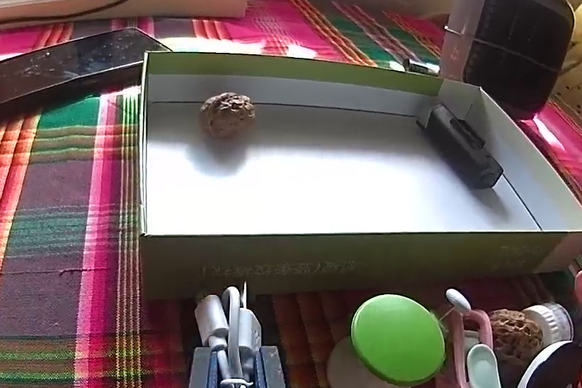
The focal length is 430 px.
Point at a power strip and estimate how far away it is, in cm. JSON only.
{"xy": [186, 3], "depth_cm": 36.6}
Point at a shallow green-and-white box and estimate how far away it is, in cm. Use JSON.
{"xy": [374, 256], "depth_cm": 16.0}
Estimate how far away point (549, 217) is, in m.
0.215
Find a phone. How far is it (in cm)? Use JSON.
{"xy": [50, 73], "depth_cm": 25.4}
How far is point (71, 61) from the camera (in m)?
0.267
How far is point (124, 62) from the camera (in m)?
0.269
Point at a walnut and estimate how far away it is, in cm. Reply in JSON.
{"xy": [225, 115], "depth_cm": 21.8}
